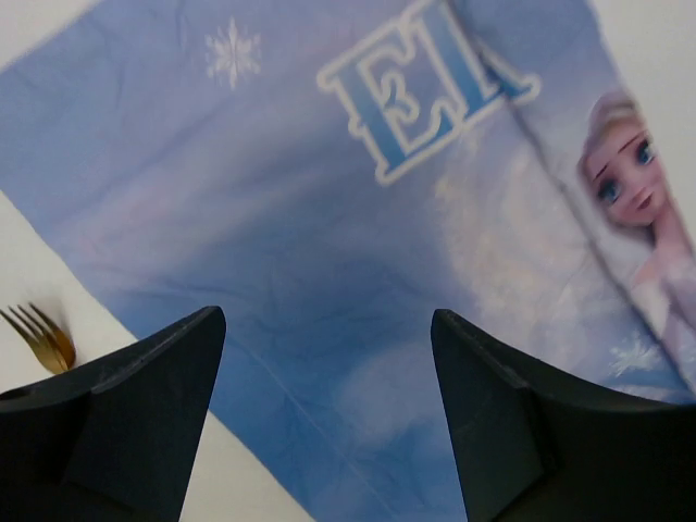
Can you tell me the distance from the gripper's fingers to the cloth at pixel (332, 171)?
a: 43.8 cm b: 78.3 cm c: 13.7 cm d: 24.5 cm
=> c
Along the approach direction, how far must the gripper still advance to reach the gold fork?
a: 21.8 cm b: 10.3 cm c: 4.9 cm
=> c
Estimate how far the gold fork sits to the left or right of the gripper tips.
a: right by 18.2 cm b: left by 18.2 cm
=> b
